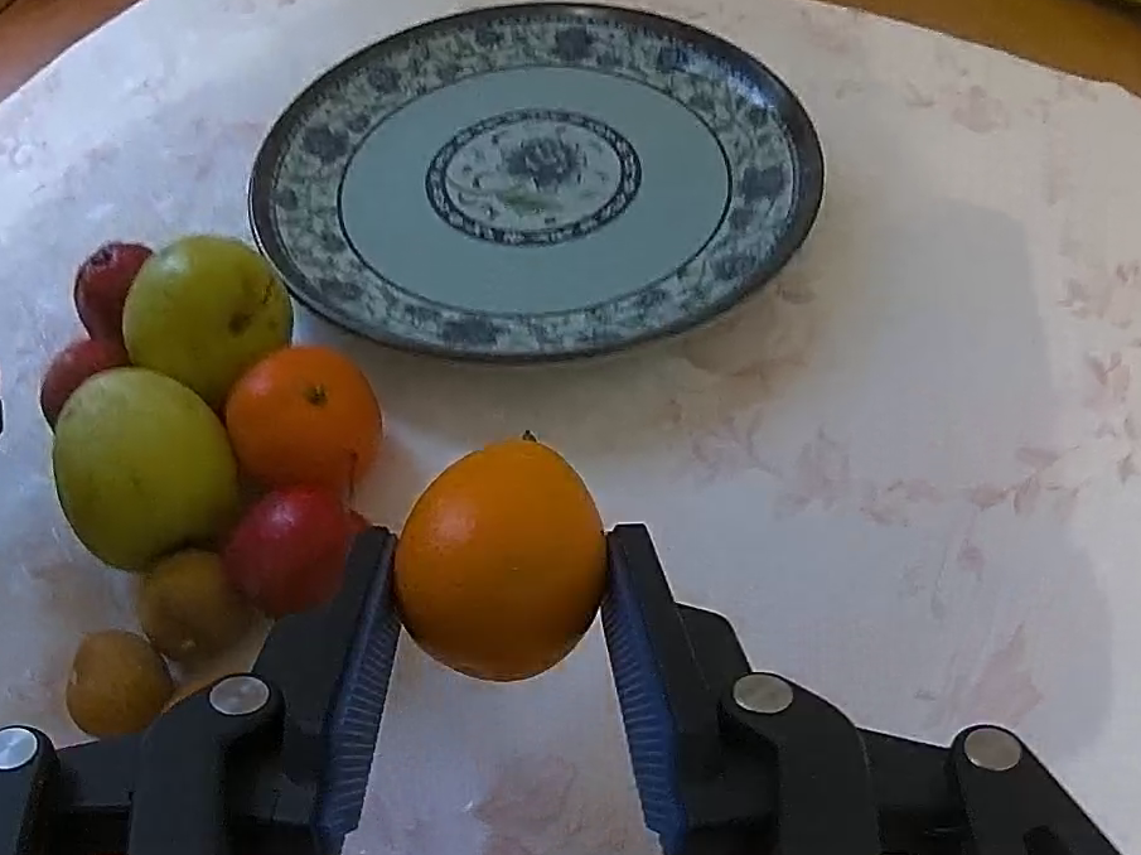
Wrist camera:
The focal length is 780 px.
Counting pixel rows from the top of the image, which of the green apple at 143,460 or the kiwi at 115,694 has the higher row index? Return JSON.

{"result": "the kiwi"}

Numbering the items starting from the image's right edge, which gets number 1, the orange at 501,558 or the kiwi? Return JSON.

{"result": "the orange"}

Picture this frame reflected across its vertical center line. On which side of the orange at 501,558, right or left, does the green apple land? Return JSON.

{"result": "right"}

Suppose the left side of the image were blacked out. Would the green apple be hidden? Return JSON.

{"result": "yes"}

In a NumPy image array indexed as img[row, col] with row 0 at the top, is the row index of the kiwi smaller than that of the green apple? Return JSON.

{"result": "no"}

